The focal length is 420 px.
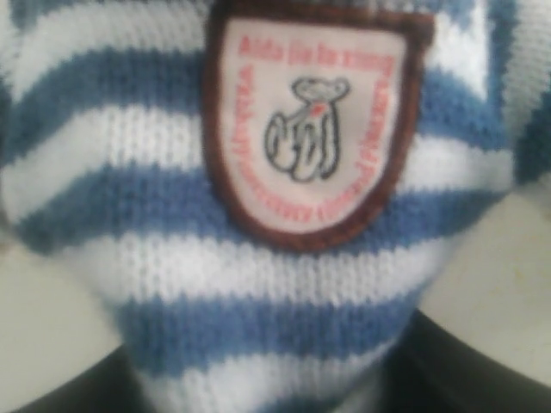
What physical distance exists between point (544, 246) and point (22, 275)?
25.4 cm

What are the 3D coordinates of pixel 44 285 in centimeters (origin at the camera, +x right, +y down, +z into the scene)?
(-11.1, 4.7, 20.8)

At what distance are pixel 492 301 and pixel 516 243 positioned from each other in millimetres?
32

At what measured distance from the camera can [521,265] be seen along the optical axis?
8.31 inches

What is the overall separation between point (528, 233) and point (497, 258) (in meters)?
0.019

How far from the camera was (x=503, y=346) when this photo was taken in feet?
0.714

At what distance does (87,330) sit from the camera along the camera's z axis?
213 mm

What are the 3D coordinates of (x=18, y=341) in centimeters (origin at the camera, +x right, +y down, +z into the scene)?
(-12.6, 7.6, 21.2)

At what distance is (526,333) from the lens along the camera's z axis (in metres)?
0.216

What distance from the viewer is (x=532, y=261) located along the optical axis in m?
0.211

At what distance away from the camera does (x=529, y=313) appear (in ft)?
0.704

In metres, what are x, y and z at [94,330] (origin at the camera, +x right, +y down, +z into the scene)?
(-0.089, 0.071, 0.213)

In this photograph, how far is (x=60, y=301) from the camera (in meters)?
0.209

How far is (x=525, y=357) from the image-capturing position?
0.717 feet

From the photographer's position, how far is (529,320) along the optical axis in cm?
21.5
